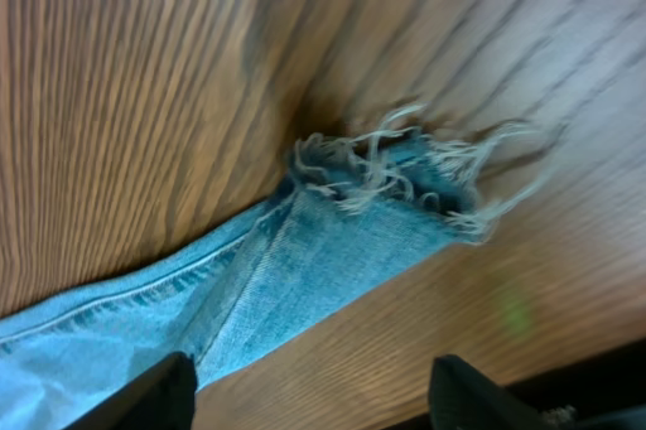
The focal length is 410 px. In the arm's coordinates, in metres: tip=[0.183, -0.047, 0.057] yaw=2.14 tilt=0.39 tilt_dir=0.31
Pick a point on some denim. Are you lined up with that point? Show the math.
Denim: pixel (353, 221)
Spot straight below the gripper: (330, 214)
Error right in the image ~ 0.008 m
Error up in the image ~ -0.003 m
Image right, in the arm's axes = (cos(yaw), sin(yaw)) = (cos(2.14), sin(2.14)) = (-0.539, 0.842)
Image up, in the arm's axes = (-sin(yaw), cos(yaw)) = (-0.842, -0.539)
Move = error right * image right + error up * image up = 0.008 * (-0.539, 0.842) + (-0.003) * (-0.842, -0.539) = (-0.002, 0.008) m
Goal = tip + move = (0.183, -0.047) + (-0.002, 0.008) = (0.181, -0.039) m
Distance to move = sqrt((-0.002)**2 + 0.008**2) = 0.008 m
Lined up (within 0.02 m)? 0.008 < 0.02, so yes
